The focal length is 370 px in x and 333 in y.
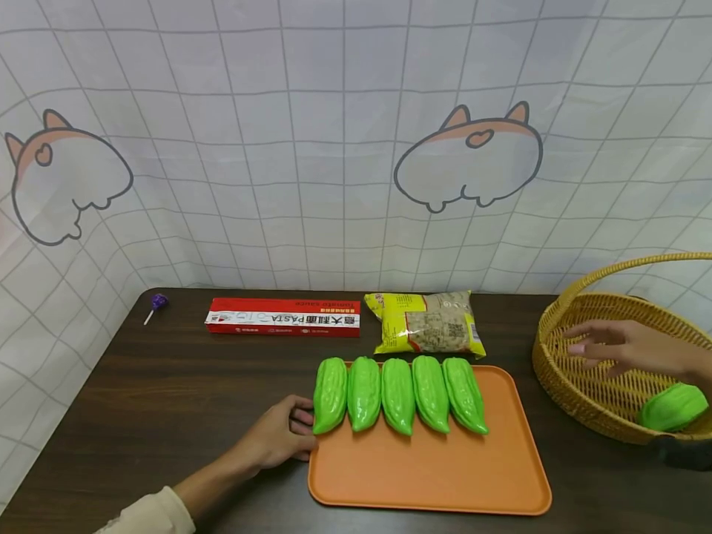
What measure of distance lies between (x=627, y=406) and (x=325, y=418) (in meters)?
0.447

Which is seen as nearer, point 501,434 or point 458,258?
point 501,434

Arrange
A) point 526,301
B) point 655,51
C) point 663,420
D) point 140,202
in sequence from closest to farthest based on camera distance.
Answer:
point 655,51, point 663,420, point 140,202, point 526,301

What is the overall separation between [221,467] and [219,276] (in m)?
0.426

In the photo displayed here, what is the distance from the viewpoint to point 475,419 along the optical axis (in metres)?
0.508

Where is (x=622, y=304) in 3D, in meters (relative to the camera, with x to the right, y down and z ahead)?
(0.448, 0.070, 0.645)

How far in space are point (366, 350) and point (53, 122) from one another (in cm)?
62.1

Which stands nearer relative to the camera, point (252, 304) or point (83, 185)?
point (83, 185)

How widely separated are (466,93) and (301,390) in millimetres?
540

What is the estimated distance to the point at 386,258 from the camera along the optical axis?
684 mm

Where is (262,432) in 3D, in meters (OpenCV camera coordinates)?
(-0.116, 0.228, 0.453)

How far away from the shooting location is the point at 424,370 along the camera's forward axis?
56.1 centimetres

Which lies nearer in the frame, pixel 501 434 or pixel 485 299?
pixel 501 434

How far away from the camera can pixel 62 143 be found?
490 mm

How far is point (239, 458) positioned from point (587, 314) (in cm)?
61.6

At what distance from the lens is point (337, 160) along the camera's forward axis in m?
0.524

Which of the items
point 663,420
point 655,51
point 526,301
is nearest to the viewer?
point 655,51

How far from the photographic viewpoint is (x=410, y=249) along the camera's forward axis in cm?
66.0

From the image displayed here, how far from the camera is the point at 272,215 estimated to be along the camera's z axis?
1.982ft

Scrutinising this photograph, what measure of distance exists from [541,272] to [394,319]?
0.976 feet

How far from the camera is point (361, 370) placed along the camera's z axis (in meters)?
0.566

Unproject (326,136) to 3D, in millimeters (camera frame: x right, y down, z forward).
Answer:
(-40, -196, 496)

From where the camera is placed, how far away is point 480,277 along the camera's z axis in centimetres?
73.5
